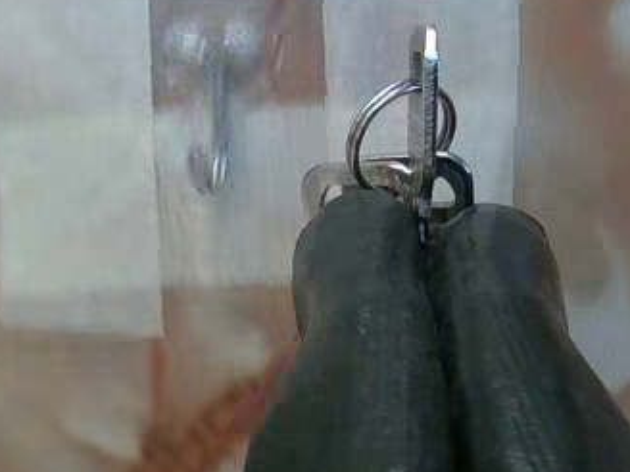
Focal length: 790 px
Measured from the camera, the closer of the point at column 369, row 41 and the point at column 183, row 369 is the point at column 369, row 41.
Measured from the camera, the closer of the point at column 513, row 133 and the point at column 411, row 227 is the point at column 411, row 227.
In this image, the depth of the point at column 81, row 71 is roughly six inches.
The distance of the point at column 411, row 227 from the point at column 183, row 369 is about three inches.
